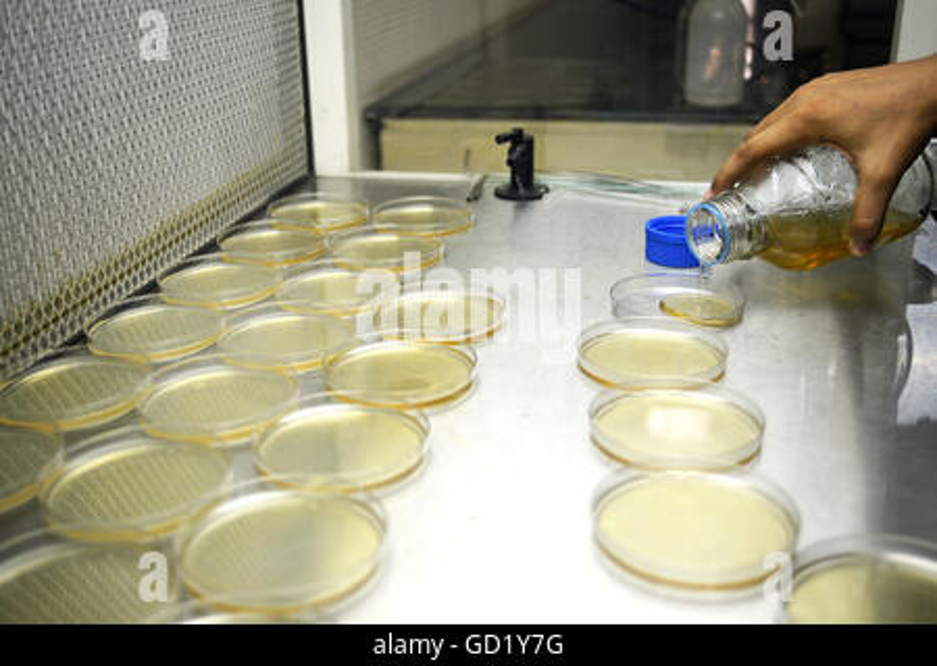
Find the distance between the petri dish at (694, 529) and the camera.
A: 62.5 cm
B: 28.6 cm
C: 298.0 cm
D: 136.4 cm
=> A
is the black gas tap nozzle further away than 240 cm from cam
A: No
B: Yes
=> A
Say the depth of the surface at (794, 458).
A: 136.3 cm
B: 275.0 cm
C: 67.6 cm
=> C
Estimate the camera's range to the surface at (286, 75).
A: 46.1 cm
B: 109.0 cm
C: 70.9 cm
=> B
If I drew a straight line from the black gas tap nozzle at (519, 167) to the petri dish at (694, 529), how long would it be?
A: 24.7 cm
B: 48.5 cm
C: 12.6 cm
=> B
